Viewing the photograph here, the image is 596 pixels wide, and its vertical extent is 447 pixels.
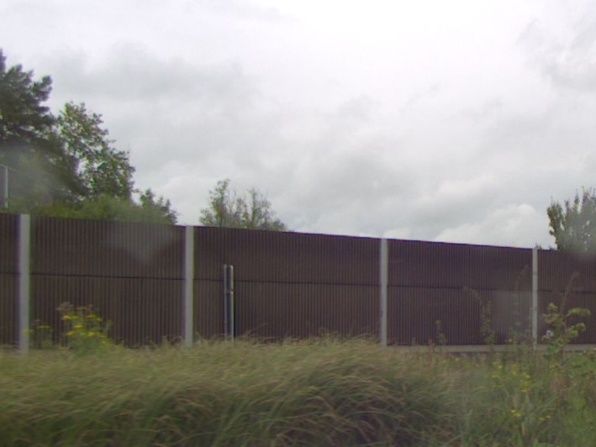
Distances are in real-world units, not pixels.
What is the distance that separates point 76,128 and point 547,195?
40052 mm

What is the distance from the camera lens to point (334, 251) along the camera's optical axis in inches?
976

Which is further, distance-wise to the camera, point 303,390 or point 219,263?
point 219,263

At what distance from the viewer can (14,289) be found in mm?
21371

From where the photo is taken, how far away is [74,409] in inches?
134

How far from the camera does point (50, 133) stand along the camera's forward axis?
62.6 m

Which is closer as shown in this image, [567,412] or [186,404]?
[186,404]

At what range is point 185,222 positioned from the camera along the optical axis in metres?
23.1

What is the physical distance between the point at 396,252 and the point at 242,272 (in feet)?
16.5

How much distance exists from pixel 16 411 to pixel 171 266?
1972cm

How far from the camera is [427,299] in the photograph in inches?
1021

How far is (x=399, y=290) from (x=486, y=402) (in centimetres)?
2157

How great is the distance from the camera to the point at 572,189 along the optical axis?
1481 inches

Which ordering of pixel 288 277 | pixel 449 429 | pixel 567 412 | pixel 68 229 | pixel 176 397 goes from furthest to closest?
pixel 288 277 → pixel 68 229 → pixel 567 412 → pixel 449 429 → pixel 176 397

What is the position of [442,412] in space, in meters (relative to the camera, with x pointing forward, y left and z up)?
(4.04, -0.72, -0.91)

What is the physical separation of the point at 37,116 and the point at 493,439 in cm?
5056

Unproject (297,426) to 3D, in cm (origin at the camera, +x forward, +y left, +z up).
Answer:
(367, 0, -87)

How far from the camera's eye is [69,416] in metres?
3.37

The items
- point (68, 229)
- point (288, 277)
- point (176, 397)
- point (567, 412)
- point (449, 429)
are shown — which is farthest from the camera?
point (288, 277)

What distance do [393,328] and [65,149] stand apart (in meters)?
50.5

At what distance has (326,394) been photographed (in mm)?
3737

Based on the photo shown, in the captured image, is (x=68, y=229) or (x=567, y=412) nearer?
(x=567, y=412)

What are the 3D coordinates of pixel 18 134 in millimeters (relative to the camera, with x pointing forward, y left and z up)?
(54574, 16621, 4986)
